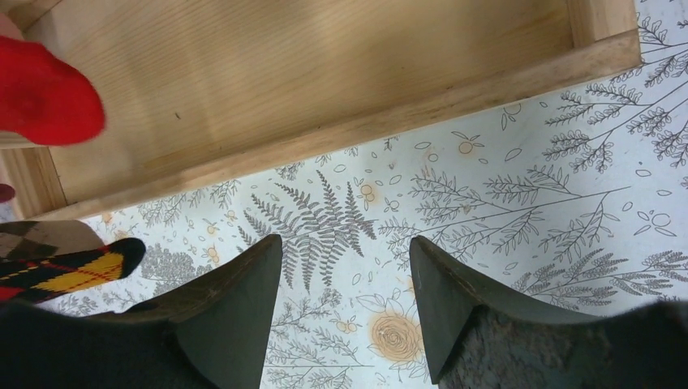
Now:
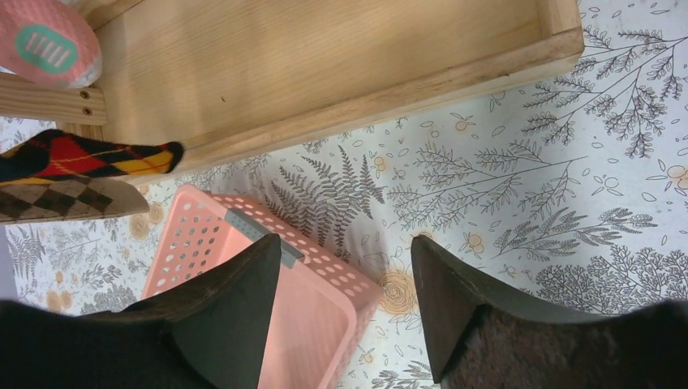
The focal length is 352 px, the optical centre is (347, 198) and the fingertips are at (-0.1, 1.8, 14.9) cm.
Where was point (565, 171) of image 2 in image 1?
[600, 205]
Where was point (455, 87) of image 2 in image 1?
[458, 113]
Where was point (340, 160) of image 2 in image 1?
[320, 188]
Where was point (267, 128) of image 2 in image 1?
[226, 162]
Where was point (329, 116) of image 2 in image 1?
[299, 149]
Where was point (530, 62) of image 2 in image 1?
[561, 81]
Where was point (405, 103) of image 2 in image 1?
[393, 132]
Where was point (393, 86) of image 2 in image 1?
[376, 111]
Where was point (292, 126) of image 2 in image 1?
[256, 160]
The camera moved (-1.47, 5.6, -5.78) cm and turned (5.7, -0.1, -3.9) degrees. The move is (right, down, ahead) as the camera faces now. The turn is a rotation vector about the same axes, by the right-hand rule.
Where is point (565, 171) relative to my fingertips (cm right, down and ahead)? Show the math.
Same point in image 1: (600, 205)
Lens distortion: small
With the camera's turn undone = (600, 205) rotated by (-5.7, 0.1, 3.9) degrees = (601, 258)
Shift in y = 258 - 171 = 87 px
Pixels from centre = 258 - 198 = 60 px
Depth = (focal length * move down - pixels from centre * move ahead) / shift = (352 * 5.6 - 60 * (-5.78)) / 87 = (1971.2 - (-346.8)) / 87 = 2318 / 87 = 26.6 cm
Right of the camera ≈ 16.7 cm
Down from the camera ≈ -2.1 cm
Offset = (right, down, depth) - fingertips = (16.7, -2.1, 26.6) - (-0.1, 1.8, 14.9) = (16.8, -3.9, 11.7) cm
Would the fingertips close on that exact spot? no
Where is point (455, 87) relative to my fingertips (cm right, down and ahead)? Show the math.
Same point in image 1: (458, 113)
Lens distortion: small
With the camera's turn undone = (458, 113) rotated by (-5.7, 0.1, 3.9) degrees = (461, 157)
Shift in y = 157 - 87 = 70 px
Pixels from centre = 157 - 198 = -41 px
Depth = (focal length * move down - pixels from centre * move ahead) / shift = (352 * 5.6 - (-41) * (-5.78)) / 70 = (1971.2 - 236.98) / 70 = 1734.22 / 70 = 24.8 cm
Right of the camera = (x - centre x) * depth / focal length = (455 - 347) * 24.8 / 352 = 7.6 cm
Down from the camera = (y - centre y) * depth / focal length = (87 - 198) * 24.8 / 352 = -7.8 cm
Offset = (right, down, depth) - fingertips = (7.6, -7.8, 24.8) - (-0.1, 1.8, 14.9) = (7.7, -9.6, 9.9) cm
Would the fingertips close on that exact spot? no
